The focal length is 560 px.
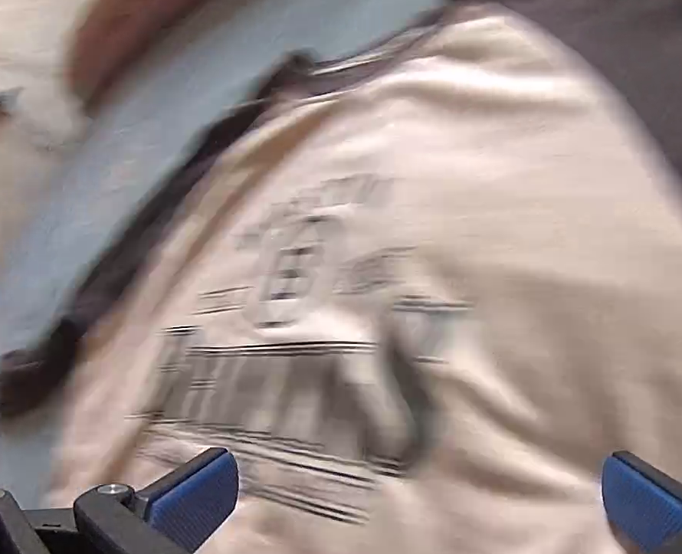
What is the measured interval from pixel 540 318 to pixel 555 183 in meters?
0.054

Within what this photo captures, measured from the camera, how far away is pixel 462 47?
27.5 cm

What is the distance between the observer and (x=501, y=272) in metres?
0.189

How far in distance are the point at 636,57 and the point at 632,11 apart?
33mm

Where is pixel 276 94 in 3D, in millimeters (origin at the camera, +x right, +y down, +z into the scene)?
(-51, -136, 410)

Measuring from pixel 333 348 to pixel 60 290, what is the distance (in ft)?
1.705

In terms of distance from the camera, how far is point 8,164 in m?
1.737

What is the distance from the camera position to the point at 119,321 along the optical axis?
41.3 centimetres

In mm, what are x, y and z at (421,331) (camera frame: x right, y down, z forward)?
(28, 19, 200)

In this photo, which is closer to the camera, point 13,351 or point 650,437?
point 650,437

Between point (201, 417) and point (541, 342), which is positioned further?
point (201, 417)

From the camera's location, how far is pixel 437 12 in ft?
1.012

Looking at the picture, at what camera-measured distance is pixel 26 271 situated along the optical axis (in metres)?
0.873

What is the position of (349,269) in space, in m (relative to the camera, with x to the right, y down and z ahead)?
(0.004, -0.003, 0.251)

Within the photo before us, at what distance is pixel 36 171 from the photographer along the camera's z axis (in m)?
1.813

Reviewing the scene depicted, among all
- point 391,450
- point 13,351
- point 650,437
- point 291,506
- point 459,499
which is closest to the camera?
point 650,437

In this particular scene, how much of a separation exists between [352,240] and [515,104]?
9.4 centimetres

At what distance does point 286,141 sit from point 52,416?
32.0 centimetres

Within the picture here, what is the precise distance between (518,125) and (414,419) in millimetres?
125

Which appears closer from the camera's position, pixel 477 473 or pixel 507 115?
pixel 477 473

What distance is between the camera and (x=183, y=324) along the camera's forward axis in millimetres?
350

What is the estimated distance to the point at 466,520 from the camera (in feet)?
0.496

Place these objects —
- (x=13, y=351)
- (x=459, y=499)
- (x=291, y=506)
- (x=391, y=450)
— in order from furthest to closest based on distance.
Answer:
(x=13, y=351), (x=291, y=506), (x=391, y=450), (x=459, y=499)
